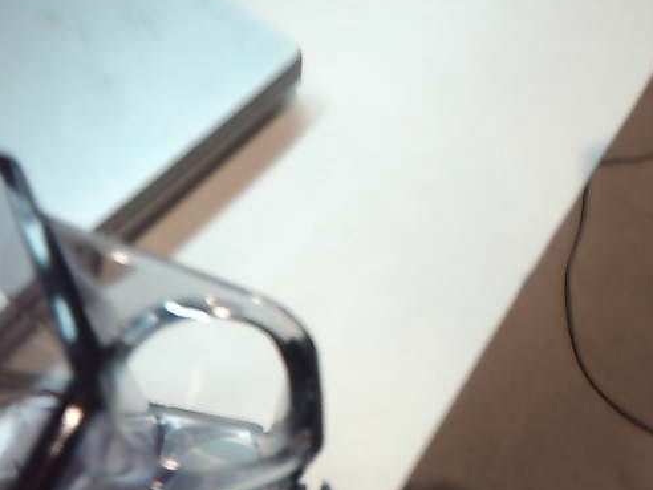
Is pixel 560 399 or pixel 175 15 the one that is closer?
pixel 175 15

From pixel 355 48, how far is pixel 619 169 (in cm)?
106.6

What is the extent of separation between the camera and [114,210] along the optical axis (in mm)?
176

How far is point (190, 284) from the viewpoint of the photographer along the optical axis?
0.602 feet

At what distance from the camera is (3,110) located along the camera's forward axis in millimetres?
187

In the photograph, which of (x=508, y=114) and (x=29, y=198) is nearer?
(x=29, y=198)

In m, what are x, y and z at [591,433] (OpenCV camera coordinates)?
(0.408, 0.291, 0.898)

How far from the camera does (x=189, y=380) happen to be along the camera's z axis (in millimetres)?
172

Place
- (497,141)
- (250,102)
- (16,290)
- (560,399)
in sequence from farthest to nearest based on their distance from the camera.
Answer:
(560,399), (497,141), (250,102), (16,290)

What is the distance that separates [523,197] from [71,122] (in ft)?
0.490

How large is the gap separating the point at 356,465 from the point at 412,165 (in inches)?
4.16

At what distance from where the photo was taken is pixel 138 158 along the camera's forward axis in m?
0.183

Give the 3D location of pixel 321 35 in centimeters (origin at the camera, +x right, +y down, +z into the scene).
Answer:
(-0.2, -8.3, 24.3)

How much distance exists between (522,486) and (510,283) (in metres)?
0.778

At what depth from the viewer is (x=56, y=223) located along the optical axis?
0.174m

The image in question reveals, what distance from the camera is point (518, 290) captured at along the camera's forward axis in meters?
0.195

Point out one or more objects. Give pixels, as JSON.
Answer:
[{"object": "thin black cable", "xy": [570, 291]}]

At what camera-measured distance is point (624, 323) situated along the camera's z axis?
0.988 m
